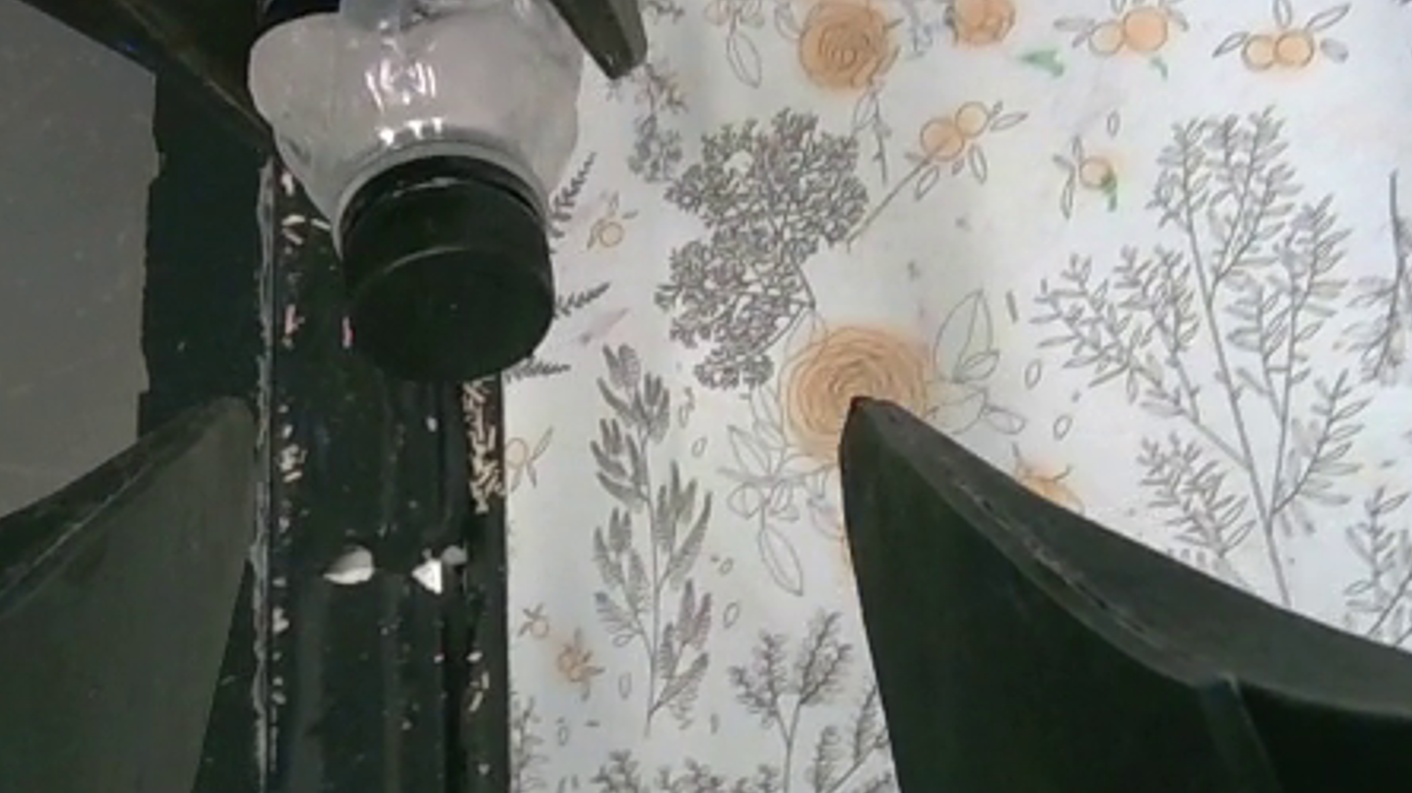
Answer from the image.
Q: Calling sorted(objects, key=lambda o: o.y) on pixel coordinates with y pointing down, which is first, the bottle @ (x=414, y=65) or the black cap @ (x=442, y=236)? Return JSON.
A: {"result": "the bottle"}
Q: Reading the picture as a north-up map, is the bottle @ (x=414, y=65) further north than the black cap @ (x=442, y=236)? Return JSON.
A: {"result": "yes"}
